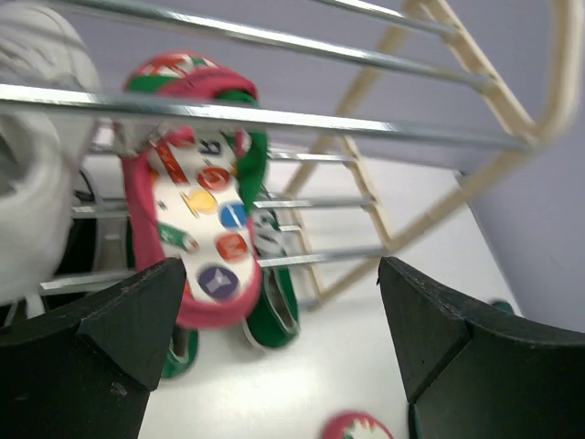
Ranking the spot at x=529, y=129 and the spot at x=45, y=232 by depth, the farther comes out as the spot at x=529, y=129.
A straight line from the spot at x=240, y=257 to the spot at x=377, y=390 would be 348 millimeters long.
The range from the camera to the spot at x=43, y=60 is 252 millimeters.
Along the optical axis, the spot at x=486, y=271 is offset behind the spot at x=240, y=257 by 455 millimeters.
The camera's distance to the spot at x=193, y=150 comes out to 288 millimeters.
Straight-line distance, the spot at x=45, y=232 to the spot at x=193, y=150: 123 millimeters.
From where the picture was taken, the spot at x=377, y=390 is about 488 millimeters away.
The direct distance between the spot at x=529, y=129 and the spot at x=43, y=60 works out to 341 millimeters.
